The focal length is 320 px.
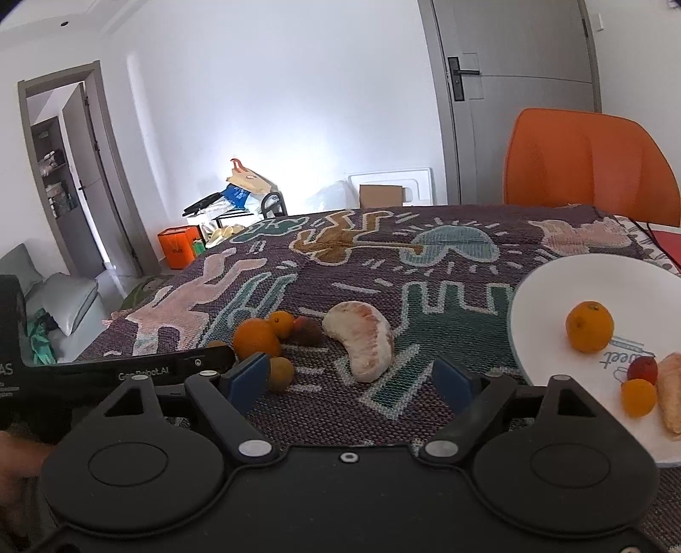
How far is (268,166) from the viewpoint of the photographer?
187.5 centimetres

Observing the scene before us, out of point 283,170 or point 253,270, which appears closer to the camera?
point 253,270

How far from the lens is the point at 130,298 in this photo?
2.236 metres

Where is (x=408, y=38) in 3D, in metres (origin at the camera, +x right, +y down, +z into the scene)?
(0.294, -1.207, 1.223)

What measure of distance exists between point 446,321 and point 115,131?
2860 millimetres

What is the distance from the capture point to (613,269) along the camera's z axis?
20.9 cm

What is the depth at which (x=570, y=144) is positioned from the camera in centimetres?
54.5

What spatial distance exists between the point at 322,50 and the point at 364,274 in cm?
162.1

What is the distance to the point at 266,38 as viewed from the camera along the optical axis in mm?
1402

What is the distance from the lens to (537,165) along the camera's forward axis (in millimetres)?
563

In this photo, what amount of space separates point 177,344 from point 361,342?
195 mm

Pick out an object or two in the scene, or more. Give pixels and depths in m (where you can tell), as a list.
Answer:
- white plate (553, 297): 0.210 m
- pomelo segment (366, 340): 0.233 m
- lychee (643, 369)
- orange chair (591, 161): 0.541 m
- grey door (510, 84): 1.186 m

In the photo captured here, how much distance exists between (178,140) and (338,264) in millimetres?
2276

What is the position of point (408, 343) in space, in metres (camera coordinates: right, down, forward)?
(0.046, 0.049, 0.241)

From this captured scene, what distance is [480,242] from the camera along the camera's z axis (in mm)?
348

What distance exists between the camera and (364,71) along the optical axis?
1392mm

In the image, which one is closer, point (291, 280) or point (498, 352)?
point (498, 352)

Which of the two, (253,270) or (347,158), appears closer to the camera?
(253,270)
